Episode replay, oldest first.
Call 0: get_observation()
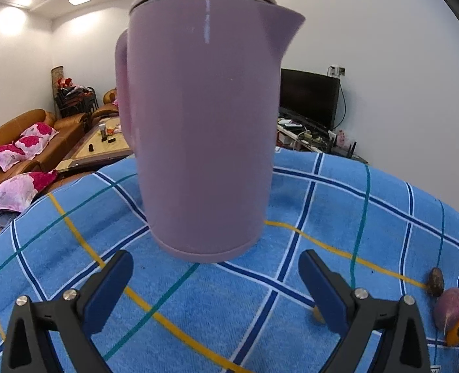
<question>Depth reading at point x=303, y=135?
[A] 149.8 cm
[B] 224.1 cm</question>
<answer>[A]</answer>
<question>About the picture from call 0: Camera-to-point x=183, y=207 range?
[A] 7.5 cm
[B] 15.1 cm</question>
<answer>[B]</answer>
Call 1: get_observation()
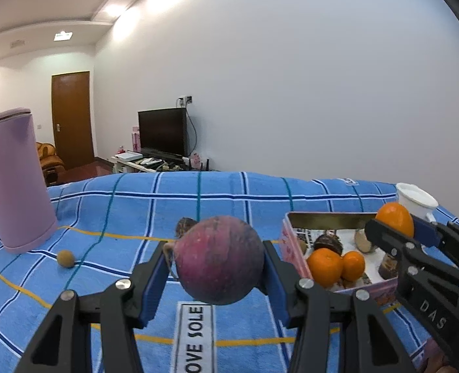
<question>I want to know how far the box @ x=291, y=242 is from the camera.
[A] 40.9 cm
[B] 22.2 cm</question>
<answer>[B]</answer>
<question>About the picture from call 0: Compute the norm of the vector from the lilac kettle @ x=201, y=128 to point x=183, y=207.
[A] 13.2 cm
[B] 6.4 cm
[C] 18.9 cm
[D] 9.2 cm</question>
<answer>[B]</answer>
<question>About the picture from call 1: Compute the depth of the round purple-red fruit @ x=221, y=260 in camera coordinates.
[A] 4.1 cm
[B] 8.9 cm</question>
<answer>[B]</answer>
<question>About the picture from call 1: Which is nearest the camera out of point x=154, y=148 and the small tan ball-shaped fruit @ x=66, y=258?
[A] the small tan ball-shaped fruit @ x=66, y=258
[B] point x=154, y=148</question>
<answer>[A]</answer>
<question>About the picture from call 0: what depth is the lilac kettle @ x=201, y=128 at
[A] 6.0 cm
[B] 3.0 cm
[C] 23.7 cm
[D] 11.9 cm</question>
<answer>[D]</answer>
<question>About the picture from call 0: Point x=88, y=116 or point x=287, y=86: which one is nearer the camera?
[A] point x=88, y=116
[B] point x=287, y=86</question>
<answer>[B]</answer>
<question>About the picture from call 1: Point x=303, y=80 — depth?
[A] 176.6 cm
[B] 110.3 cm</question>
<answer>[B]</answer>
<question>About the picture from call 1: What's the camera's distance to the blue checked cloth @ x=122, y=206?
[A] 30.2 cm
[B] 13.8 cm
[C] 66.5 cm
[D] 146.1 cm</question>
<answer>[A]</answer>
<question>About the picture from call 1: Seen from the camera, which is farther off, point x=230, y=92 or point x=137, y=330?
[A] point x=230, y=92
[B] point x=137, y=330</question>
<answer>[A]</answer>
